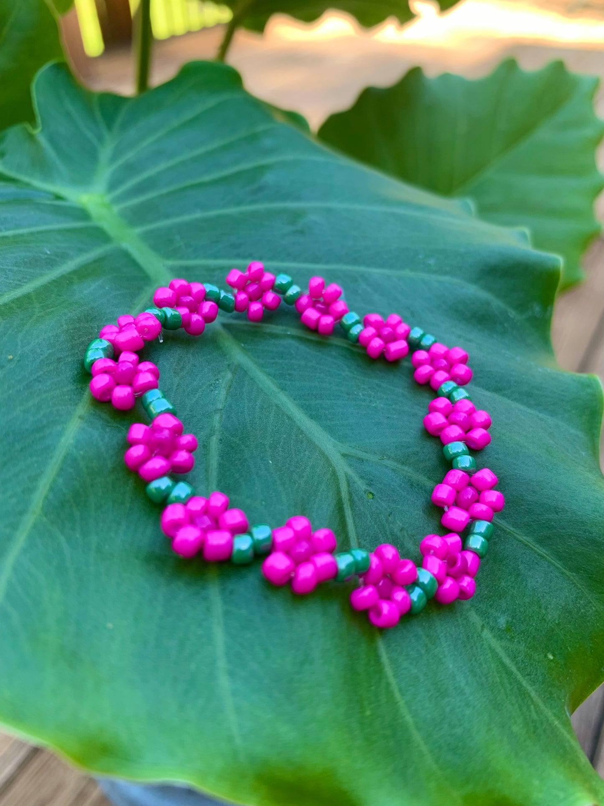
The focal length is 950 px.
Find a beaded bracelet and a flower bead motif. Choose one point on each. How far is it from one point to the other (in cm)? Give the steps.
Beaded bracelet: pixel (296, 535), depth ≈ 12.8 cm
Flower bead motif: pixel (159, 448), depth ≈ 13.0 cm
Difference in the image plane ≈ 2.2 cm
Depth difference = 13.0 − 12.8 = 0.2 cm
Total distance = √(difference in the image plane² + depth difference²) = √(2.2² + 0.2²) = 2.2 cm
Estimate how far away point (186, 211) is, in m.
0.17
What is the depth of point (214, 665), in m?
0.12
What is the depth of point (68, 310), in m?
0.14
